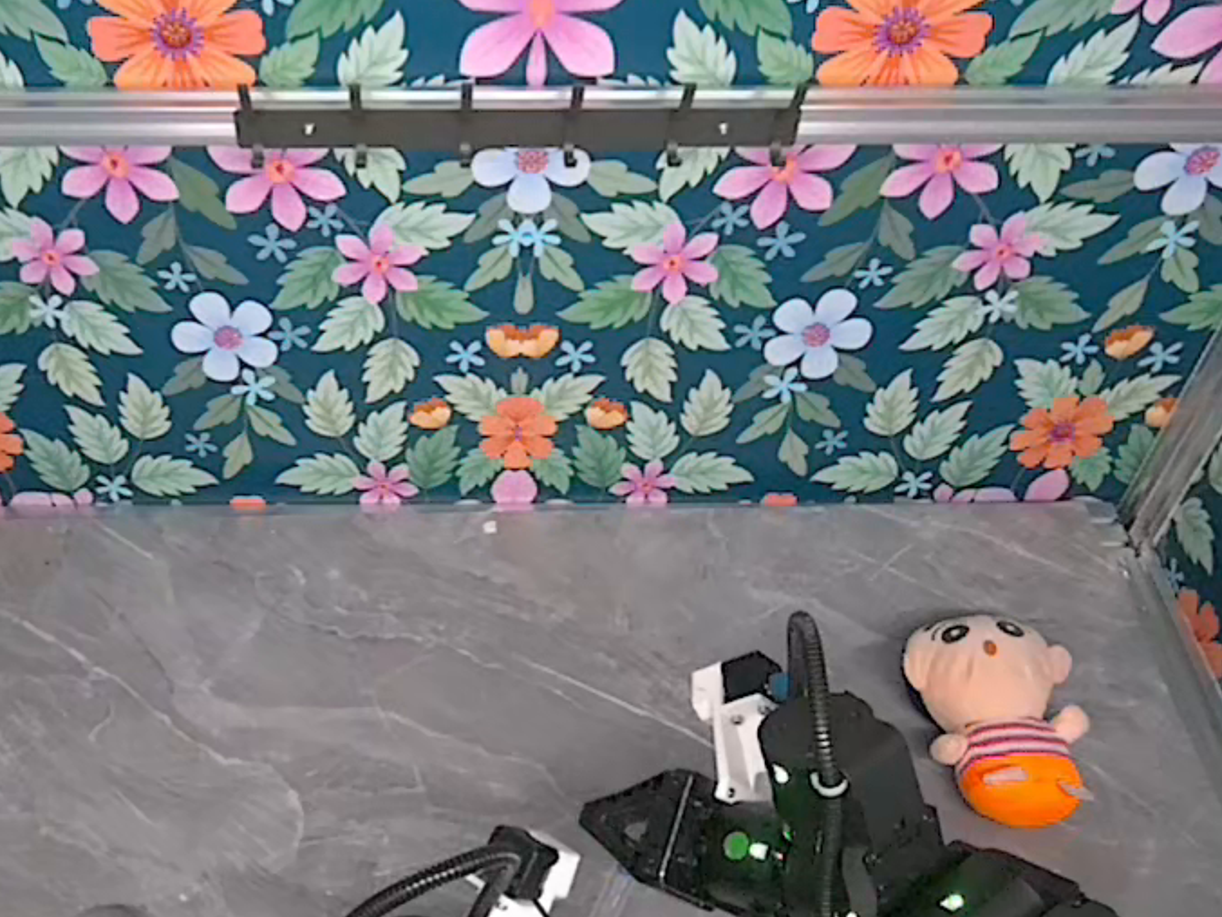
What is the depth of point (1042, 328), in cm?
111.4
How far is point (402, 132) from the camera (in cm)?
94.6
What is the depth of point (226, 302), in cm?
109.5
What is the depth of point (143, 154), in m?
0.991
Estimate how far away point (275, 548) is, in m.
1.199
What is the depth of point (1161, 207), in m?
1.028
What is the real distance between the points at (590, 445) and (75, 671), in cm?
50.1
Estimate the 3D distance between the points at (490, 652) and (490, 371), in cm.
24.3
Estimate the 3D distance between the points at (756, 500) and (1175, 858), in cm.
46.8
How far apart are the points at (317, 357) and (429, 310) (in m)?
0.106
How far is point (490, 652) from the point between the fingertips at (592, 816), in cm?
33.2
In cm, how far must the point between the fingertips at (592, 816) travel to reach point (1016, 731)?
38.8
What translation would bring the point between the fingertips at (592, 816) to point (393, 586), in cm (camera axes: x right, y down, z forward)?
-13.8, -15.5, 35.3
